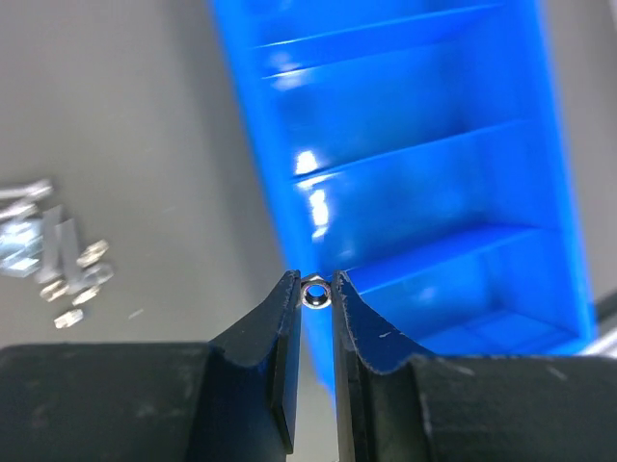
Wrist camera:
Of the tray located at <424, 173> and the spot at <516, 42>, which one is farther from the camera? tray located at <424, 173>
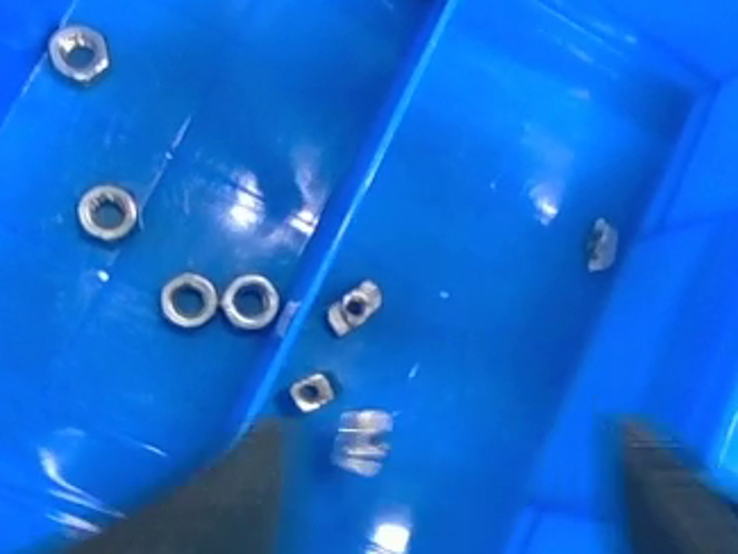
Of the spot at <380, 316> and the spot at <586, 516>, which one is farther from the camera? spot at <380, 316>
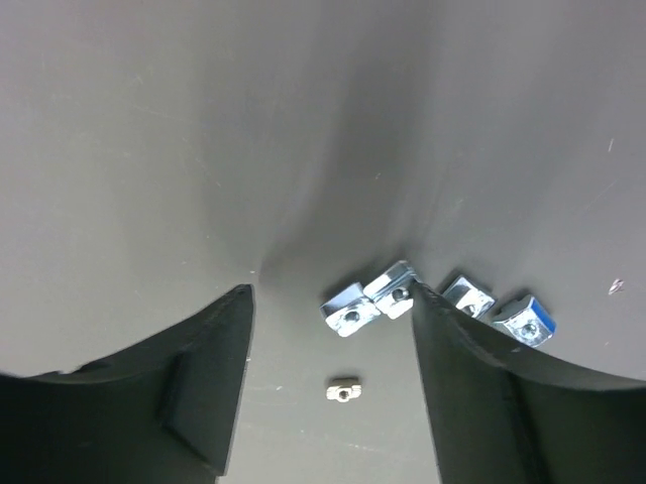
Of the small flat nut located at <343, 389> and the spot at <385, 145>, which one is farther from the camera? small flat nut located at <343, 389>
